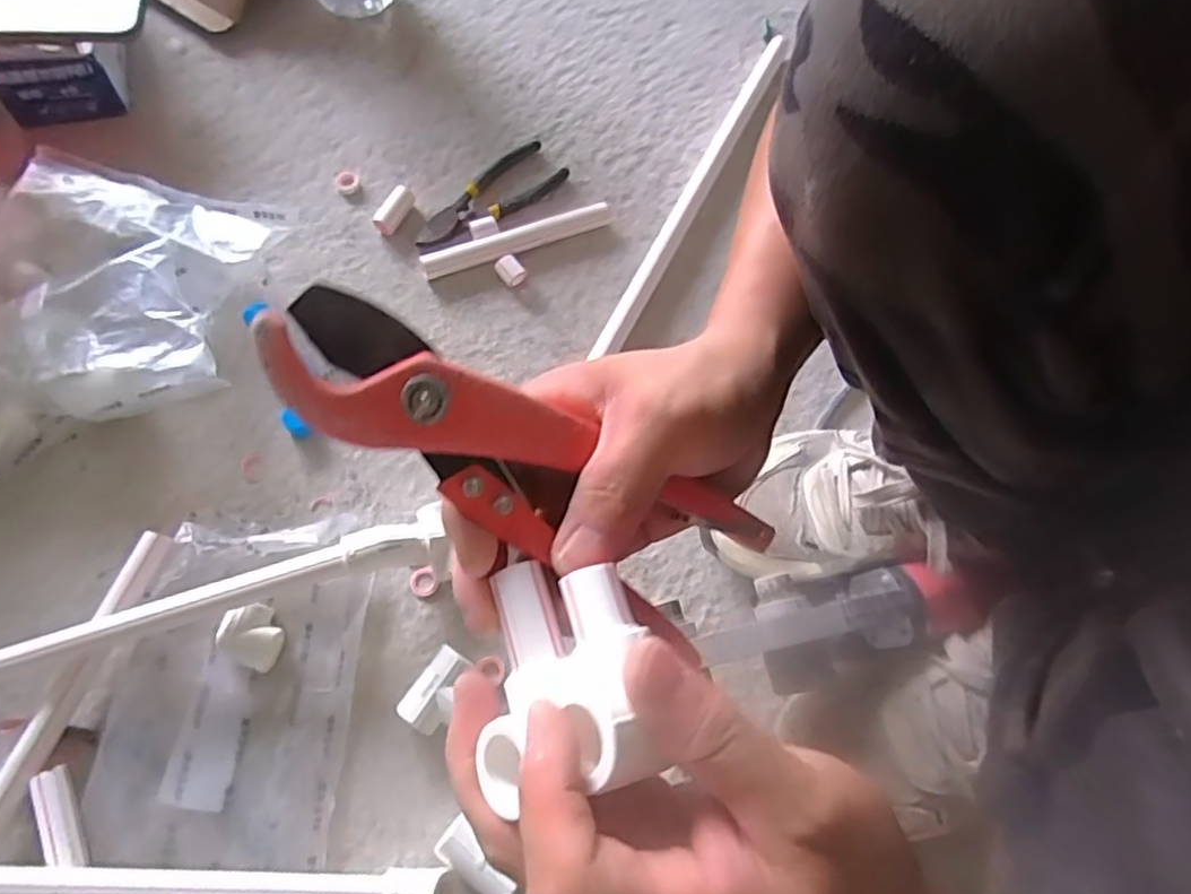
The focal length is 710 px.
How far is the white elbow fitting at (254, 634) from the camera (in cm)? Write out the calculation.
Opposite edges: (254, 603), (254, 674)
Actual size across the view: about 5.0 cm
Size in the image = 674 - 603 = 71 px
Depth = focal length * actual size / size in the image = 710 * 5.0 / 71 = 50.0 cm
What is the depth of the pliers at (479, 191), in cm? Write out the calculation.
Opposite edges: (428, 252), (562, 167)
Actual size across the view: about 14.6 cm
Size in the image = sqrt((562 - 428)^2 + (252 - 167)^2) = 159 px
Depth = focal length * actual size / size in the image = 710 * 14.6 / 159 = 65.2 cm
